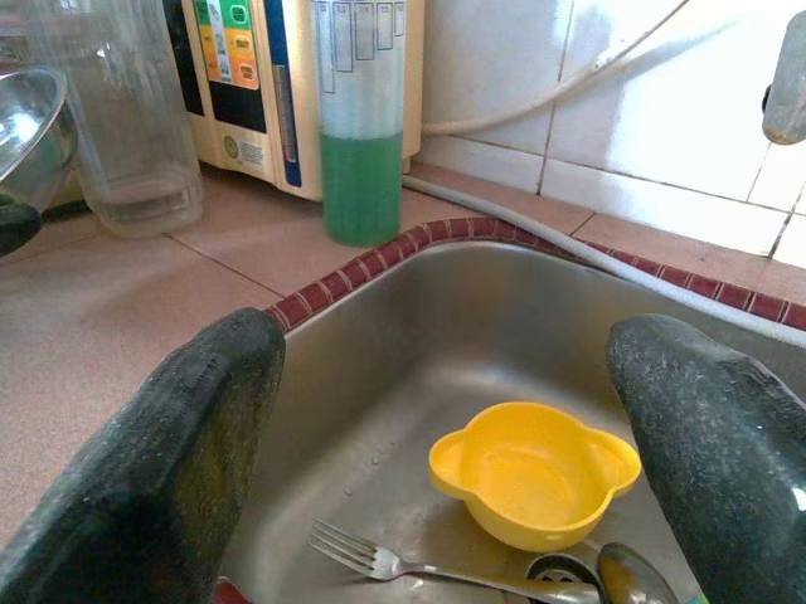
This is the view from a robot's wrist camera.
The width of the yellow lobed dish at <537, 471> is 0.107 metres.
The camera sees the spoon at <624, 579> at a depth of 0.327 metres.
